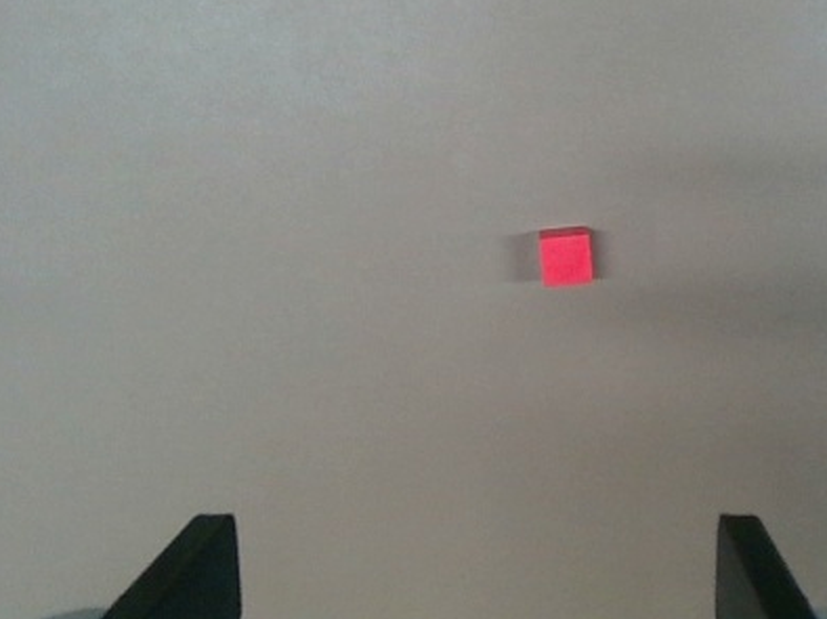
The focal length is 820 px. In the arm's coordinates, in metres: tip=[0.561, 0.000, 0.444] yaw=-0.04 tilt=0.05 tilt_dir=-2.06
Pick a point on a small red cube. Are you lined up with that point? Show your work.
Small red cube: pixel (563, 246)
Where the gripper would land: (531, 264)
Offset right in the picture: about 0.023 m
Offset up in the picture: about 0.015 m
Picture right, in the arm's axes = (cos(yaw), sin(yaw)) = (cos(-0.04), sin(-0.04)) = (0.999, -0.040)
Picture up, in the arm's axes = (-sin(yaw), cos(yaw)) = (0.040, 0.999)
Move = offset right * picture right + offset up * picture up = 0.023 * (0.999, -0.040) + 0.015 * (0.040, 0.999) = (0.024, 0.014) m
Target = tip + move = (0.561, 0.000) + (0.024, 0.014) = (0.585, 0.014) m
Distance to move = sqrt(0.024^2 + 0.014^2) = 0.028 m
Lined up (within 0.02 m)? 0.028 >= 0.02, so no
